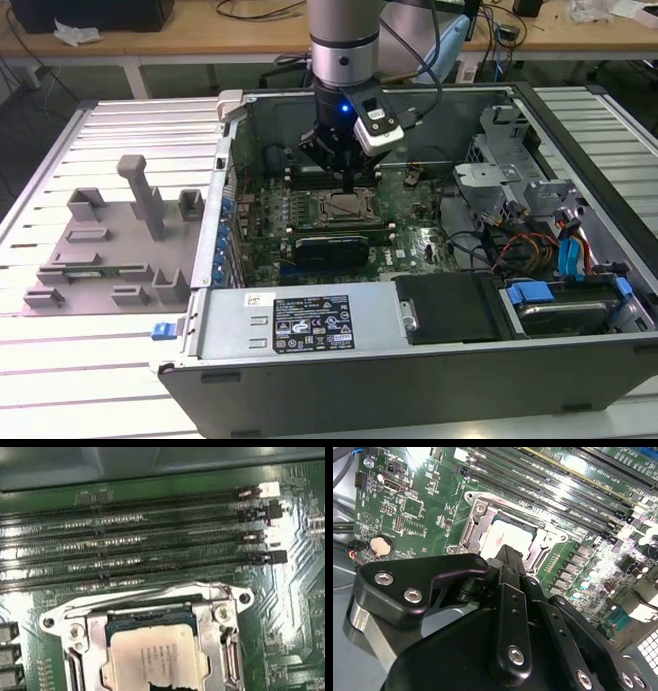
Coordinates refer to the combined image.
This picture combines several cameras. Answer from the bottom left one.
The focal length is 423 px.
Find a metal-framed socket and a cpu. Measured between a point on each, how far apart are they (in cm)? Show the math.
Metal-framed socket: at (88, 672), depth: about 19.7 cm
Cpu: at (148, 658), depth: about 19.7 cm
Gap across the image: about 2.9 cm
Depth gap = 19.7 - 19.7 = 0.0 cm
Total distance = sqrt(gap across the image^2 + depth gap^2) = sqrt(2.9^2 + 0.0^2) = 2.9 cm
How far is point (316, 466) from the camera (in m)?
0.209
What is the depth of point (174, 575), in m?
0.204
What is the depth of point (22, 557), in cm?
19.9
